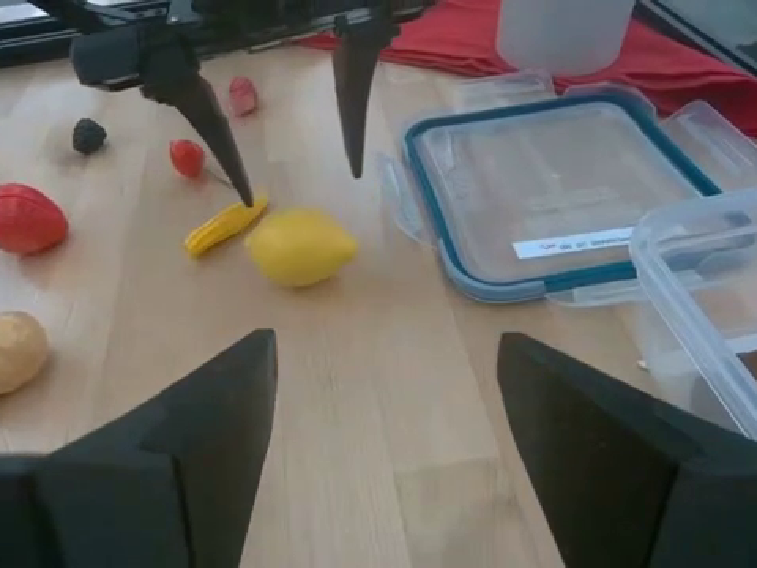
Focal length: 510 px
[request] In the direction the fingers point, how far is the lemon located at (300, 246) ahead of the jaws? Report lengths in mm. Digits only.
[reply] 166
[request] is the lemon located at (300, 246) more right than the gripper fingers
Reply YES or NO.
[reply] NO
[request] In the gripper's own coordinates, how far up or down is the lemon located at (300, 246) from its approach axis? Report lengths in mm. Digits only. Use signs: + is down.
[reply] 22
